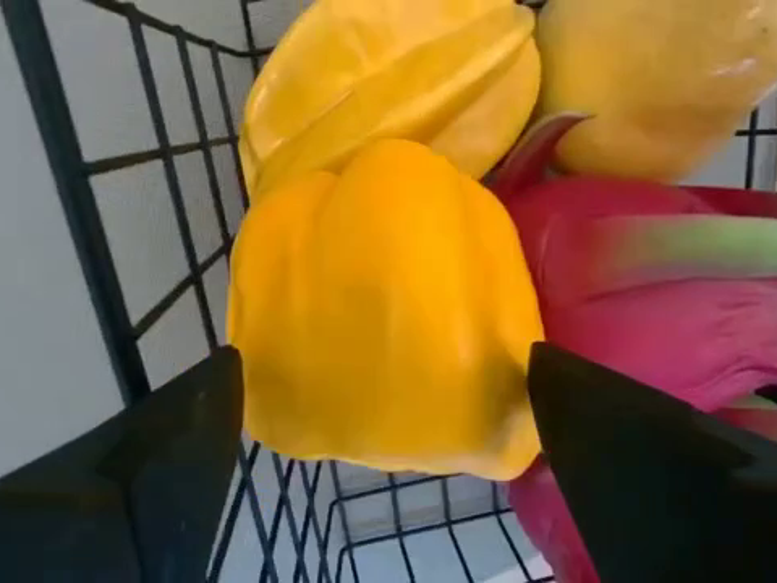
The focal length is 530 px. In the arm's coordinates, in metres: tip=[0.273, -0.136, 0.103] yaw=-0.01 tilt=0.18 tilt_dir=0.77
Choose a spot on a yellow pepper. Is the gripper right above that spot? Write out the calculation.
Yellow pepper: pixel (377, 308)
Where the gripper would land: (376, 380)
Offset right in the picture ~ 0.000 m
Offset up in the picture ~ 0.015 m
Picture right, in the arm's axes = (cos(yaw), sin(yaw)) = (cos(-0.01), sin(-0.01)) = (1.000, -0.010)
Picture up, in the arm's axes = (-sin(yaw), cos(yaw)) = (0.010, 1.000)
Move = offset right * picture right + offset up * picture up = 0.000 * (1.000, -0.010) + 0.015 * (0.010, 1.000) = (0.000, 0.015) m
Goal = tip + move = (0.273, -0.136) + (0.000, 0.015) = (0.273, -0.121) m
Length of the move = sqrt(0.000**2 + 0.015**2) = 0.015 m
Lined up (within 0.02 m)? 0.015 < 0.02, so yes
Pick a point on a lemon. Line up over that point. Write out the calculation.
Lemon: pixel (669, 73)
Where the gripper would land: (376, 380)
Offset right in the picture ~ 0.092 m
Offset up in the picture ~ 0.069 m
Picture right, in the arm's axes = (cos(yaw), sin(yaw)) = (cos(-0.01), sin(-0.01)) = (1.000, -0.010)
Picture up, in the arm's axes = (-sin(yaw), cos(yaw)) = (0.010, 1.000)
Move = offset right * picture right + offset up * picture up = 0.092 * (1.000, -0.010) + 0.069 * (0.010, 1.000) = (0.093, 0.068) m
Goal = tip + move = (0.273, -0.136) + (0.093, 0.068) = (0.366, -0.068) m
Length of the move = sqrt(0.093**2 + 0.068**2) = 0.115 m
Lined up before the move (within 0.02 m)? 0.115 >= 0.02, so no
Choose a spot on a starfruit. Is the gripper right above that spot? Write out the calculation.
Starfruit: pixel (377, 73)
Where the gripper would land: (376, 380)
Offset right in the picture ~ 0.013 m
Offset up in the picture ~ 0.070 m
Picture right, in the arm's axes = (cos(yaw), sin(yaw)) = (cos(-0.01), sin(-0.01)) = (1.000, -0.010)
Picture up, in the arm's axes = (-sin(yaw), cos(yaw)) = (0.010, 1.000)
Move = offset right * picture right + offset up * picture up = 0.013 * (1.000, -0.010) + 0.070 * (0.010, 1.000) = (0.014, 0.070) m
Goal = tip + move = (0.273, -0.136) + (0.014, 0.070) = (0.287, -0.066) m
Length of the move = sqrt(0.014**2 + 0.070**2) = 0.071 m
Lined up (within 0.02 m)? 0.071 >= 0.02, so no
